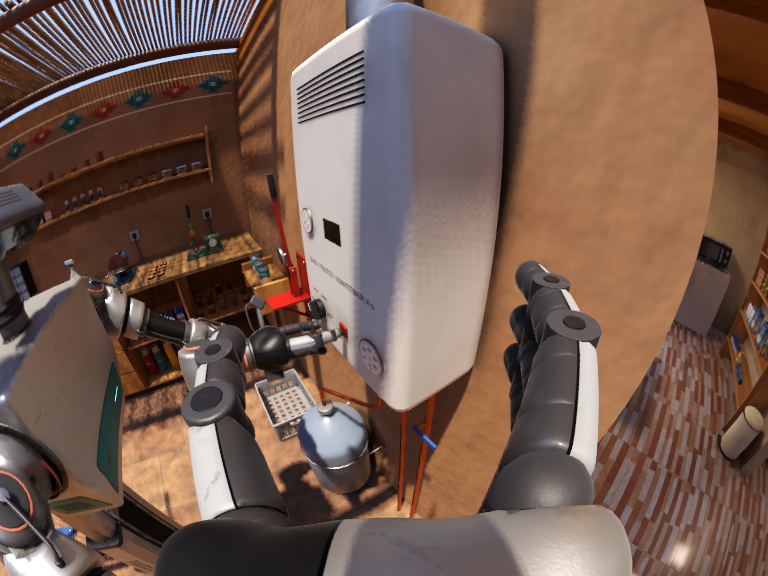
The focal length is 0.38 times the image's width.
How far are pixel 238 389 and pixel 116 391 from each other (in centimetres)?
55.1

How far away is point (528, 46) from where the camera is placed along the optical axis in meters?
0.257

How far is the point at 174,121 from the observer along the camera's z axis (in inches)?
62.62

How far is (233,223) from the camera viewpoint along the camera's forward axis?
7.367ft

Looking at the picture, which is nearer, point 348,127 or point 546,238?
point 348,127

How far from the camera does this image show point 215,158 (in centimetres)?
193.2

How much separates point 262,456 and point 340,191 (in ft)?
1.173

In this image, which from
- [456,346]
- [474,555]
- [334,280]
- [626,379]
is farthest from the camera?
[334,280]

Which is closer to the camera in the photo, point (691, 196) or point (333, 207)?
point (691, 196)

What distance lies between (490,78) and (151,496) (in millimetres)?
2217

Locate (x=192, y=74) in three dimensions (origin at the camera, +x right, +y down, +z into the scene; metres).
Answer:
(-1.522, -1.696, 1.494)

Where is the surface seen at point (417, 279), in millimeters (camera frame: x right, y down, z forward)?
(39, -10, 338)

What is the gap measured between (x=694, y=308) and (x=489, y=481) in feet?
11.889

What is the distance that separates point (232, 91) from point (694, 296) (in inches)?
201.46

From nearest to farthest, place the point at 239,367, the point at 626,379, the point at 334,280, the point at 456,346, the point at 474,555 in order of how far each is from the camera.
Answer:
1. the point at 474,555
2. the point at 239,367
3. the point at 626,379
4. the point at 456,346
5. the point at 334,280

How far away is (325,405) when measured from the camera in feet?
3.421

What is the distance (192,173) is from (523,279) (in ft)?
7.719

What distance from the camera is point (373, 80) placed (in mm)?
250

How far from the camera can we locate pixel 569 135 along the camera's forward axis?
27.3 centimetres

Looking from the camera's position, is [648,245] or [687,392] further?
[687,392]

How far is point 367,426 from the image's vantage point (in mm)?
1245

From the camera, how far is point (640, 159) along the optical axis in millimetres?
209

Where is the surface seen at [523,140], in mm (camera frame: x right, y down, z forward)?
(191, -202, 329)
